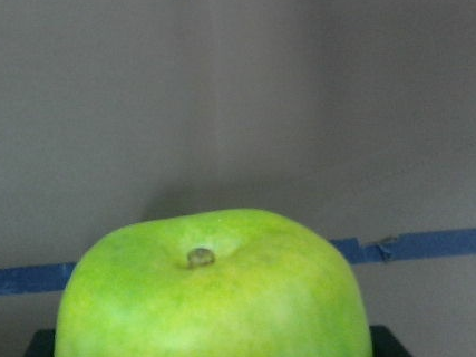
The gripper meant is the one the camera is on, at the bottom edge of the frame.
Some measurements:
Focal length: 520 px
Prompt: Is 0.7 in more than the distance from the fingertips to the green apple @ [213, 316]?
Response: No.

